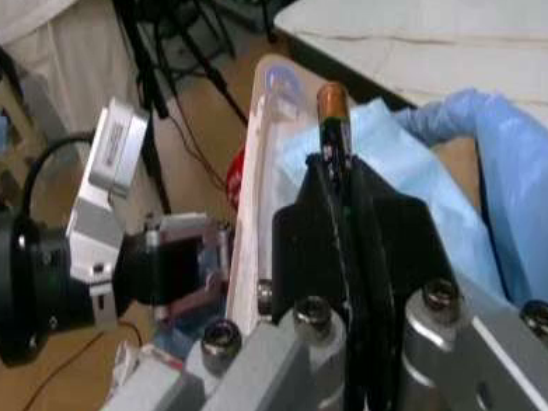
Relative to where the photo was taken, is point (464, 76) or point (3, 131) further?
point (3, 131)

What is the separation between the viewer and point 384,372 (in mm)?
94

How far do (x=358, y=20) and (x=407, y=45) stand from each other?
10.7 centimetres

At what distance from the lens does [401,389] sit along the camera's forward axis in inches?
3.62

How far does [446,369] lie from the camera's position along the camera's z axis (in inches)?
3.26

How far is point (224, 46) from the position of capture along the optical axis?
304.1 cm

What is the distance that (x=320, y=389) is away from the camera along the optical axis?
83mm

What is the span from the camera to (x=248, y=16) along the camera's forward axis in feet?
9.697

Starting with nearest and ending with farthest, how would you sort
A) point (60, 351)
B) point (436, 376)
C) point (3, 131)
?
point (436, 376), point (60, 351), point (3, 131)

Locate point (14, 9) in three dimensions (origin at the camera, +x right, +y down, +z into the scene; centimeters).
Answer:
(-57.2, -32.4, 100.2)

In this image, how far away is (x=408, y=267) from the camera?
0.316ft

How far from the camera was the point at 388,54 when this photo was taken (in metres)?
0.487

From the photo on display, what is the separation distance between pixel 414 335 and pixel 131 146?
0.774 ft

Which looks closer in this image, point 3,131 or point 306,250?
point 306,250

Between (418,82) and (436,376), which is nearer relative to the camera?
(436,376)

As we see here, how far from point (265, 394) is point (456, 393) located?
37mm

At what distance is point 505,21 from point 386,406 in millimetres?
437

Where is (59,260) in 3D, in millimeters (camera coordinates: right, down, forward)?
(-131, 25, 282)

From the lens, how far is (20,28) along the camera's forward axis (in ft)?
3.330

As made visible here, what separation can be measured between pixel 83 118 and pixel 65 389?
776 millimetres

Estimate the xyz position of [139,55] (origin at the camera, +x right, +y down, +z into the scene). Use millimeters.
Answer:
(-401, -335, 1354)

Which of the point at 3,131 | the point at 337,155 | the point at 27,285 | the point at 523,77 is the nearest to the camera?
the point at 337,155

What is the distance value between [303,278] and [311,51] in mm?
507
